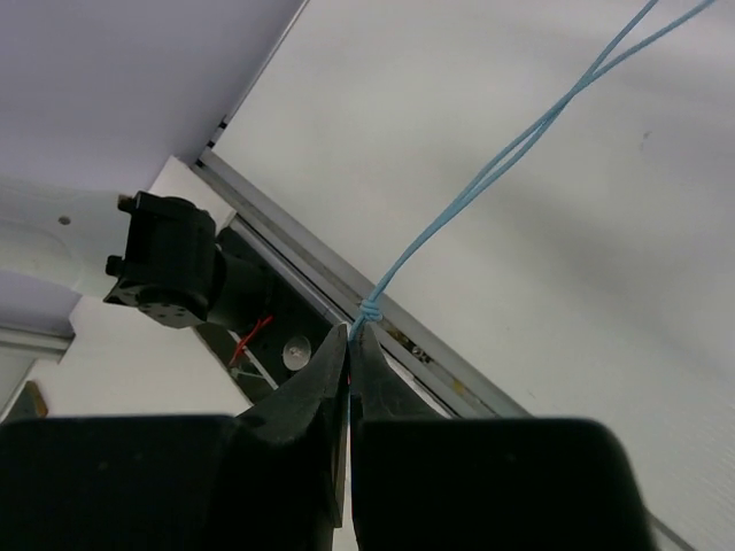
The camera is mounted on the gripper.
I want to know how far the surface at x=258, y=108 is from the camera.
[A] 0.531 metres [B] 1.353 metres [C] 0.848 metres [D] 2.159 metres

A

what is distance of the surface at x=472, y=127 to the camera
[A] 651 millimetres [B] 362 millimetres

B

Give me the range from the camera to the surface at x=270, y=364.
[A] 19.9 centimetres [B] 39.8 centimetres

B

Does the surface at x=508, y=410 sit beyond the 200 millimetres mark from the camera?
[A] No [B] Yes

B

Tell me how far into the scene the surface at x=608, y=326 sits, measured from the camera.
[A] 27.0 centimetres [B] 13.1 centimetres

A

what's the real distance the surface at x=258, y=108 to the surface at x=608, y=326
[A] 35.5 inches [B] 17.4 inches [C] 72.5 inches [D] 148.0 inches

B

